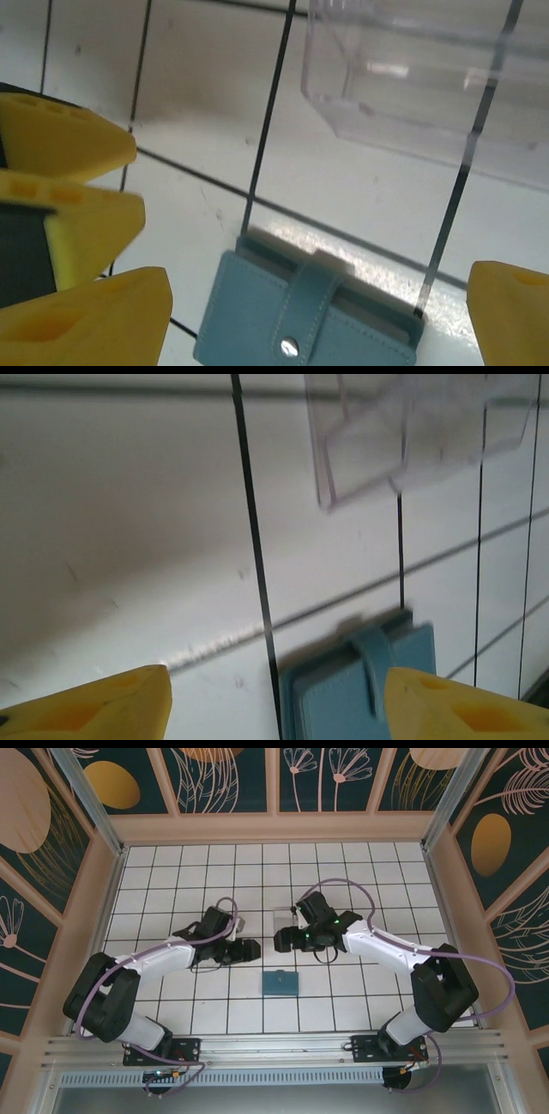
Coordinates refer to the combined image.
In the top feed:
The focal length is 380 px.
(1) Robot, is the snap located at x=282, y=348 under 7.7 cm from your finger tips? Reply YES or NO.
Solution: NO
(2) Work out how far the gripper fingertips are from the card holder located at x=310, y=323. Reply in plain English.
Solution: It's 9.5 cm.
